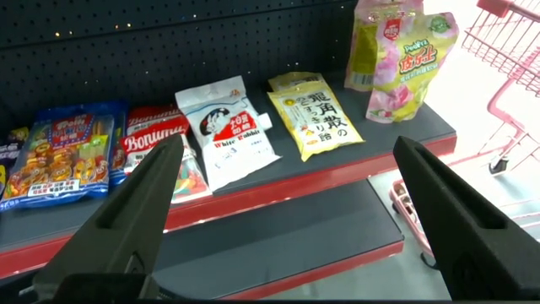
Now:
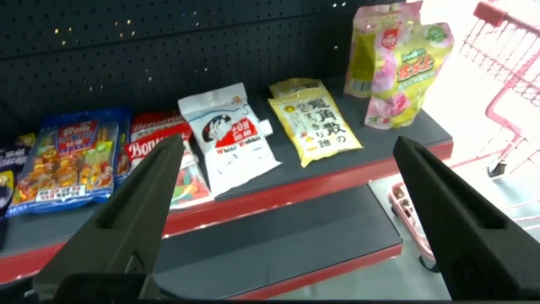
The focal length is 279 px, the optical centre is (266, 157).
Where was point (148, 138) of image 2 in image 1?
[144, 132]
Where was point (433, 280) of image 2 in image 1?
[434, 278]
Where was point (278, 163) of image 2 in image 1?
[277, 157]
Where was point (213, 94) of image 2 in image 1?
[210, 87]
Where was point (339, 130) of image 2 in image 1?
[340, 124]
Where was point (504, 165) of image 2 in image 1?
[505, 162]
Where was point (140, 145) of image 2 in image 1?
[136, 139]
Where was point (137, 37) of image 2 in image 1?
[133, 28]
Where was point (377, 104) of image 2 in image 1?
[379, 97]
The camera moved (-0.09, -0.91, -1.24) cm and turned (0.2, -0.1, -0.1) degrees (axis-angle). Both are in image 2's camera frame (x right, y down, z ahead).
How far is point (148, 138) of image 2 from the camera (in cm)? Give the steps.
In image 1: (144, 132)
Lens distortion: small
With the camera's turn undone = (144, 132) rotated by (-0.2, 0.1, 0.1) degrees = (145, 133)
Shift in y = 133 - 138 = -5 px, too small to triangulate
Depth ≈ 51.7 cm
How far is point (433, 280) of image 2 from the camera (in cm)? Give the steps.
In image 1: (434, 278)
Lens distortion: small
With the camera's turn undone = (434, 278) rotated by (-0.2, 0.1, 0.1) degrees = (435, 280)
Shift in x = 435 - 433 = 2 px, too small to triangulate
Depth ≈ 88.2 cm
